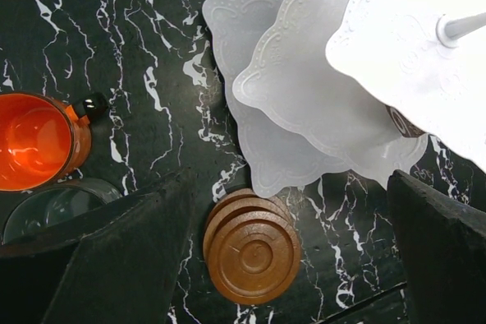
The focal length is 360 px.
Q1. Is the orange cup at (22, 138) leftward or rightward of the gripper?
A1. left

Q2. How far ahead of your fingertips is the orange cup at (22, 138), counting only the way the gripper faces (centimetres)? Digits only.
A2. 14.5

